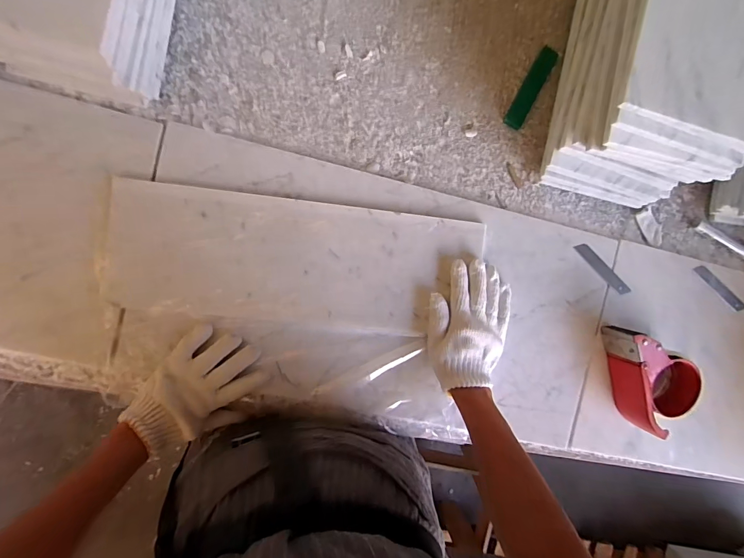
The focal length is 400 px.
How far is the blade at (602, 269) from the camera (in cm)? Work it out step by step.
Endpoints: (578, 244), (626, 293)
Real size ≈ 9.5 cm
Size in pixels = √((626 - 578)² + (293 - 244)²) = 69 px
Depth = focal length · real size / size in pixels = 400 · 9.5 / 69 = 55.1 cm
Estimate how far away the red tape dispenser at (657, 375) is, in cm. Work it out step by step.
Endpoints: (601, 332), (701, 392)
Real size ≈ 15.7 cm
Size in pixels = √((701 - 601)² + (392 - 332)²) = 117 px
Depth = focal length · real size / size in pixels = 400 · 15.7 / 117 = 53.7 cm
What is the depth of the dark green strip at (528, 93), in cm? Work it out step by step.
Endpoints: (552, 48), (509, 127)
Real size ≈ 12.0 cm
Size in pixels = √((552 - 509)² + (127 - 48)²) = 90 px
Depth = focal length · real size / size in pixels = 400 · 12.0 / 90 = 53.3 cm
